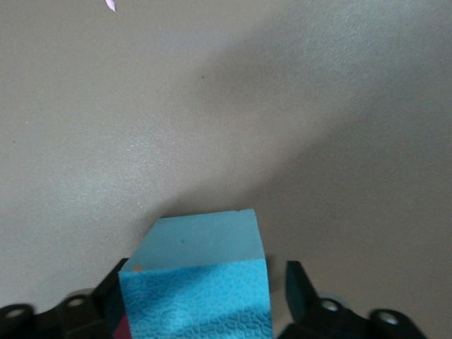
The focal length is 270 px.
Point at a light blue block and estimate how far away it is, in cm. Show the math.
Position in the image: (200, 286)
Opposite edges: (120, 287), (266, 273)
Size in pixels = sqrt((266 - 120)**2 + (287 - 273)**2) = 147 px
True size ~ 5.8 cm
Distance = focal length * true size / size in pixels = 270 * 5.8 / 147 = 10.7 cm
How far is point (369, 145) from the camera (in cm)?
15.6
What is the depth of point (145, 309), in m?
0.110
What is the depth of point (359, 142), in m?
0.156
